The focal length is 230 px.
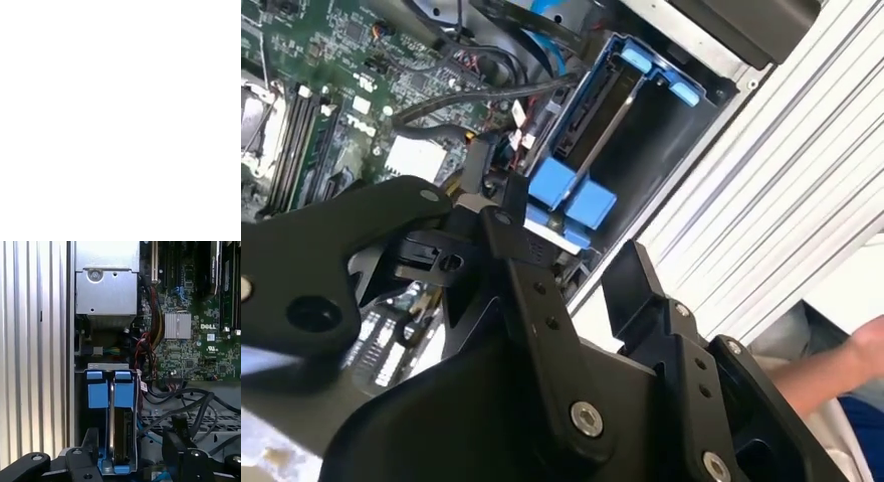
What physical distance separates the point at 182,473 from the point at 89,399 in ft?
0.524

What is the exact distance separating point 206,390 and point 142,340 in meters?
0.163

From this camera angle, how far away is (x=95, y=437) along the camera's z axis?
0.131m

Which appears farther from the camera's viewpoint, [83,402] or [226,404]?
[226,404]

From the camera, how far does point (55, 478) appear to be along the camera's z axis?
9.7cm

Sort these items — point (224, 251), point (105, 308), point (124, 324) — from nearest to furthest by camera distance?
point (105, 308) → point (124, 324) → point (224, 251)

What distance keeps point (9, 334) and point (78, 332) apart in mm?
194

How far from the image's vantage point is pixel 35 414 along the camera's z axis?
39.1 centimetres

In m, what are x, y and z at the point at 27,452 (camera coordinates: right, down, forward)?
(-0.164, 0.161, 0.390)

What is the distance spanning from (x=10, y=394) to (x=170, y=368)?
0.279m

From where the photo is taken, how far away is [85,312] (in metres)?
0.230

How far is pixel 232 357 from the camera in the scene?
393mm

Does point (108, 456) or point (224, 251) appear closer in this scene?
point (108, 456)

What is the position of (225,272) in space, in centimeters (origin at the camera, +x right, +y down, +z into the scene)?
(16.9, -14.4, 37.4)

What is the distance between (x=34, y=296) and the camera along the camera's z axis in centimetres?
38.9

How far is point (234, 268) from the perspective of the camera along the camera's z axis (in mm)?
374

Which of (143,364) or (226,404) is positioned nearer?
(143,364)

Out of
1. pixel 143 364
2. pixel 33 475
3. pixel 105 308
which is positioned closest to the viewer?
pixel 33 475

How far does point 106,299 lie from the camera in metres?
0.232

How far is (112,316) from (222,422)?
25.1cm

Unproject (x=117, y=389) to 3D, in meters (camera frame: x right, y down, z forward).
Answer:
(-0.003, 0.030, 0.244)

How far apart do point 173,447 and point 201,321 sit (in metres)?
0.304

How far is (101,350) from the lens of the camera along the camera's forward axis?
296mm
